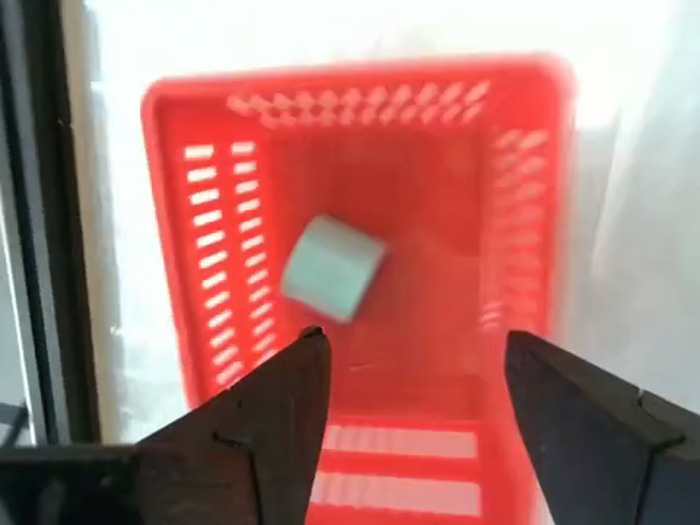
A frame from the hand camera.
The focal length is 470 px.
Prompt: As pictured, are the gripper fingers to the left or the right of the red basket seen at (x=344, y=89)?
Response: Right

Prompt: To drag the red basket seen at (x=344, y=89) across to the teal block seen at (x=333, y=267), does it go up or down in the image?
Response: Down

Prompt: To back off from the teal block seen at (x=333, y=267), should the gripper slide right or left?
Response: Right

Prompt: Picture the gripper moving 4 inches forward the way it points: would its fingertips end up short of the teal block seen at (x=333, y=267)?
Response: No

